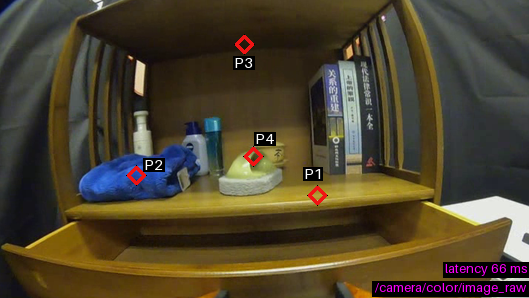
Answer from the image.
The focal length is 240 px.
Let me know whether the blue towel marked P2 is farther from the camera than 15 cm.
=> Yes
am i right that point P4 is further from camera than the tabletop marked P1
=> Yes
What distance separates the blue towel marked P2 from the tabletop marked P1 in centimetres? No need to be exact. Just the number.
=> 26
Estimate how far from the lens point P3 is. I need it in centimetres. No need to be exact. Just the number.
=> 60
